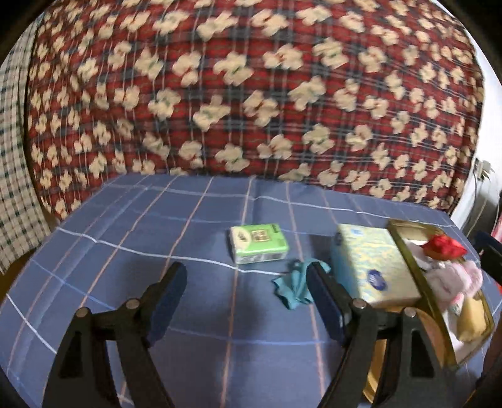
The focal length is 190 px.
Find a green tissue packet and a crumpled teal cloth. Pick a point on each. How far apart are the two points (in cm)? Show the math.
Green tissue packet: pixel (259, 243), depth ≈ 23.9 cm
Crumpled teal cloth: pixel (293, 287), depth ≈ 19.9 cm
Difference across the image ≈ 5.8 cm
Depth difference = 23.9 − 19.9 = 4.0 cm
Total distance = √(difference across the image² + depth difference²) = √(5.8² + 4.0²) = 7.0 cm
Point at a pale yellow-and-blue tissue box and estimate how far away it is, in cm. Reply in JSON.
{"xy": [373, 265], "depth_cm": 17.5}
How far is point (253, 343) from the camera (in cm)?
15.4
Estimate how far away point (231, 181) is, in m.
0.44
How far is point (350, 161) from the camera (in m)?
0.42
